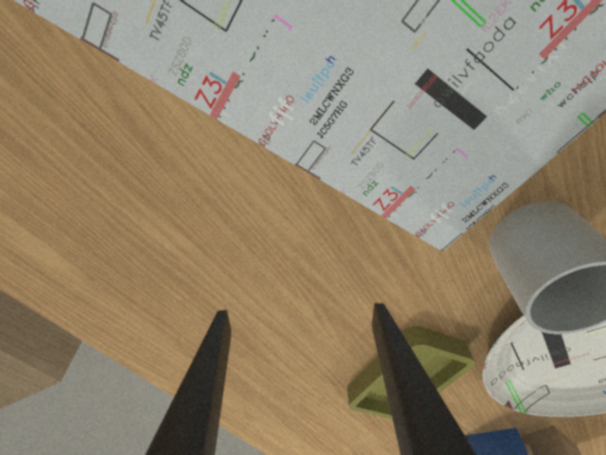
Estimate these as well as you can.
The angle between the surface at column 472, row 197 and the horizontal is 0°.
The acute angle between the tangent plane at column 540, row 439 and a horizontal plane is 90°.
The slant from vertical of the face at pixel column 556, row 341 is 90°.
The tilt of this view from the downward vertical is 38°.
